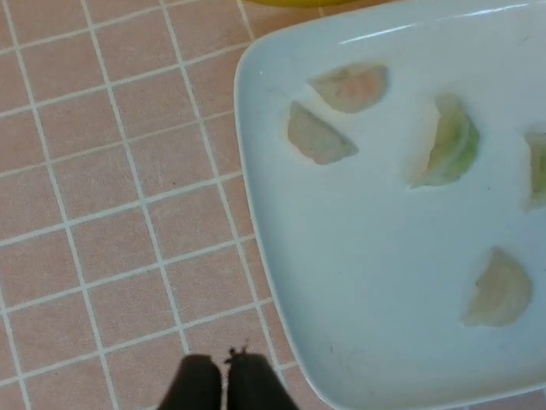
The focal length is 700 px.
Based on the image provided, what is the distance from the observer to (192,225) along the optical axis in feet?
1.359

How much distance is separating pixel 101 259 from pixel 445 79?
0.779 feet

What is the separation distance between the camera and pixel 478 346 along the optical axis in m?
0.412

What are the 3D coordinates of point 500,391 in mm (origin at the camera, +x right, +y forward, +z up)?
(126, 402, -104)

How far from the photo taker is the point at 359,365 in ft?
1.320

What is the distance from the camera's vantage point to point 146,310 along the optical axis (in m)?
0.400

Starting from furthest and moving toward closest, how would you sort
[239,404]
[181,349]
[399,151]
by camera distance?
[399,151], [181,349], [239,404]

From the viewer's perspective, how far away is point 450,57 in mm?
451

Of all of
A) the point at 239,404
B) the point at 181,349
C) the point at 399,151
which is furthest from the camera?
the point at 399,151

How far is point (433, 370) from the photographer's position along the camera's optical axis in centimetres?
40.7

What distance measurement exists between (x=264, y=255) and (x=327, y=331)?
0.058m

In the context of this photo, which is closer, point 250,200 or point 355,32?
point 250,200

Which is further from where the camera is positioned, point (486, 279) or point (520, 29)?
point (520, 29)

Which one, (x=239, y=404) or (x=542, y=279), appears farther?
(x=542, y=279)

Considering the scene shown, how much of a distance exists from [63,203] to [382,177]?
192 millimetres

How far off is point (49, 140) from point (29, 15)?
83 millimetres

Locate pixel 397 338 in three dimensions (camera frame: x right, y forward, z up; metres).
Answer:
(0.071, 0.408, -0.077)

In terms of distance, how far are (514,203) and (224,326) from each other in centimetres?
18.8

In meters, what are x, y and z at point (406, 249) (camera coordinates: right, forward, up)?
(0.078, 0.420, -0.026)

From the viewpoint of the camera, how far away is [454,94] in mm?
446

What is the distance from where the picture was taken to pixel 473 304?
0.417m

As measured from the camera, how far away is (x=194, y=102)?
432 millimetres

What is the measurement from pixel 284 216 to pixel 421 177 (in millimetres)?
86
